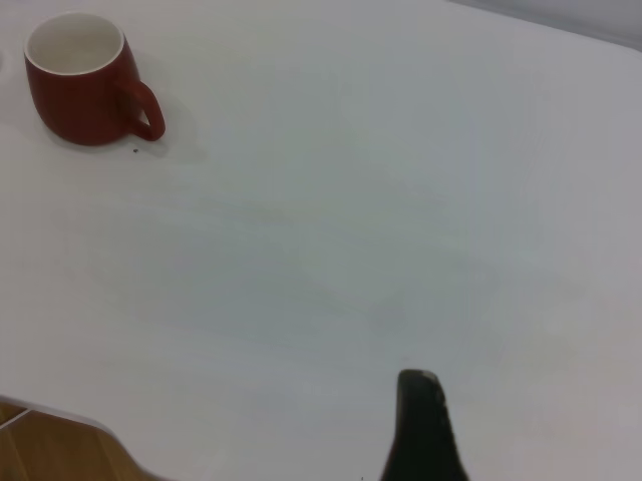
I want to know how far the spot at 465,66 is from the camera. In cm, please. Around 66.8 centimeters.
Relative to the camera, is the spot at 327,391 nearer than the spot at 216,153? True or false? True.
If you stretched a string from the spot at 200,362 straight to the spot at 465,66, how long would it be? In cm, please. Around 42.8 centimeters.
